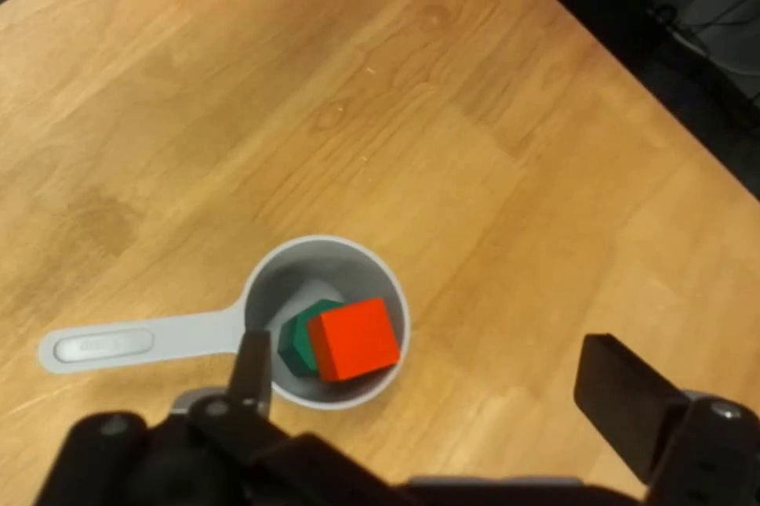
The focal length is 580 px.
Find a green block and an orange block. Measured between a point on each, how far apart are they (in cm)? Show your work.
Green block: at (294, 337), depth ≈ 29.1 cm
Orange block: at (354, 341), depth ≈ 27.0 cm
Offset in the image plane ≈ 2.9 cm
Depth offset = 29.1 - 27.0 = 2.1 cm
Straight-line distance = √(offset in the image plane² + depth offset²) = √(2.9² + 2.1²) = 3.6 cm
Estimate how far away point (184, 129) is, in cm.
34.1
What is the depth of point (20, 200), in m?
0.305
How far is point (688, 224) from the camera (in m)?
0.446
